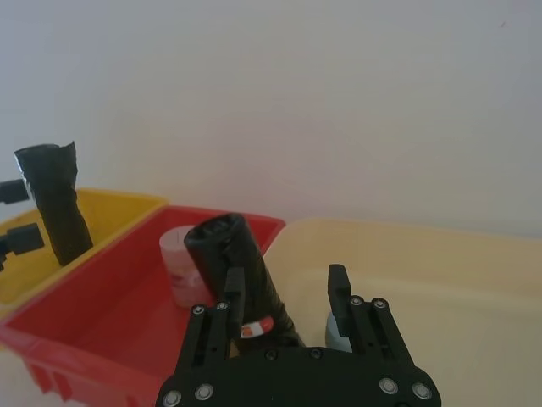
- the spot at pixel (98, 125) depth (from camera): 51 cm
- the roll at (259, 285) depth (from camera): 22 cm
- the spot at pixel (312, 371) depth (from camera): 10 cm
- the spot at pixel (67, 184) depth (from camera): 38 cm
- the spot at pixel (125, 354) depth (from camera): 31 cm
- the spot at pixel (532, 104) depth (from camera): 31 cm
